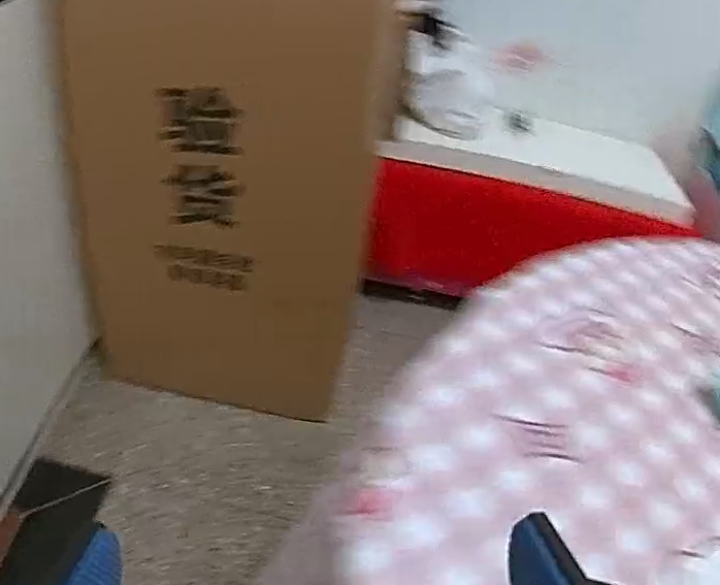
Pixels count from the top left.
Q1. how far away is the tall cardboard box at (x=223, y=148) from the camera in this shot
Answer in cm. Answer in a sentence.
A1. The tall cardboard box at (x=223, y=148) is at a depth of 83.7 centimeters.

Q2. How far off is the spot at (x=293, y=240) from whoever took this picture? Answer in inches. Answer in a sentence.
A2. From where the picture was taken, the spot at (x=293, y=240) is about 36.2 inches away.

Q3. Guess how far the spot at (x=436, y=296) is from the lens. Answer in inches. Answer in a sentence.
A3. From the viewpoint of this photo, the spot at (x=436, y=296) is 57.8 inches away.

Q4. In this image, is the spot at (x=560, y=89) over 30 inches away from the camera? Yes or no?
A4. Yes

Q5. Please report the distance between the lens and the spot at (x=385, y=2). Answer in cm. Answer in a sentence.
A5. The camera sees the spot at (x=385, y=2) at a depth of 72.5 centimeters.

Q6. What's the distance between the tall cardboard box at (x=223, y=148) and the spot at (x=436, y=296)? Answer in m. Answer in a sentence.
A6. The distance of the tall cardboard box at (x=223, y=148) from the spot at (x=436, y=296) is about 0.756 meters.

